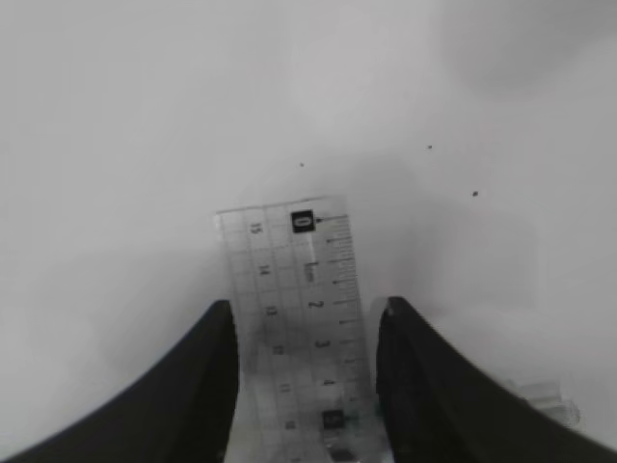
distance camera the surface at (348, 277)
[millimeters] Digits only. 109
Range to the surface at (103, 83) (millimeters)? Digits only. 125
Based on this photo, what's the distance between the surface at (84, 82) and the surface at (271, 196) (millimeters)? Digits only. 57
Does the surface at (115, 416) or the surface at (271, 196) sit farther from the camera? surface at (271, 196)
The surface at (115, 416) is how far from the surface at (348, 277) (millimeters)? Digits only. 55
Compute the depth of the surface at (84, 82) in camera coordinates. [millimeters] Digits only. 125
